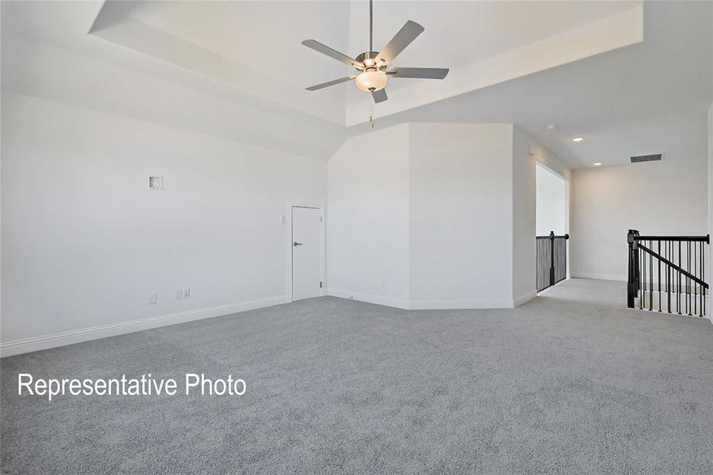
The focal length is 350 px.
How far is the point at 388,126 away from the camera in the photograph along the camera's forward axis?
5.55 metres

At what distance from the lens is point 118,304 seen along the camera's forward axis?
13.5 ft

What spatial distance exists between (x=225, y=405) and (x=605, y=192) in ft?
31.0

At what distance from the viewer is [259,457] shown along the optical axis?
1.82m

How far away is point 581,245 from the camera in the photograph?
28.6 ft

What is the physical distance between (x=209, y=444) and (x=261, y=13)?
3.92m

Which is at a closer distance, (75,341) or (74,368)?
(74,368)

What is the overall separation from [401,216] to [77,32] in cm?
424

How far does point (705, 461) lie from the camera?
176 cm

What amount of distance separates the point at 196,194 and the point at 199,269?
1053 mm

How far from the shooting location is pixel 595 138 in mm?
6008

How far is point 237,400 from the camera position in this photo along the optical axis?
2.44m

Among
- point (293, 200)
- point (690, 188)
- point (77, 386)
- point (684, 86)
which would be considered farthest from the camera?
point (690, 188)

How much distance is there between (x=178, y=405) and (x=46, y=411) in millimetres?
852

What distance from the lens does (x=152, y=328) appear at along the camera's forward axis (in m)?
4.31

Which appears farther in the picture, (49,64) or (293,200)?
(293,200)

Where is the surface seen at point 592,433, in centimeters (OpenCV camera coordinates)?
(136, 113, 200)

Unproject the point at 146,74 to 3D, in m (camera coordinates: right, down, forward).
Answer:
(-2.24, -1.74, 3.70)

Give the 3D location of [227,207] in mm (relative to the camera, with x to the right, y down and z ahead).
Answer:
(-1926, -455, 5176)

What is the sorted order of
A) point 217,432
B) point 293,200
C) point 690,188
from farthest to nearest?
1. point 690,188
2. point 293,200
3. point 217,432

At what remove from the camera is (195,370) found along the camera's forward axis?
2.98 m

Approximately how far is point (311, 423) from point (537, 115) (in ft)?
15.8
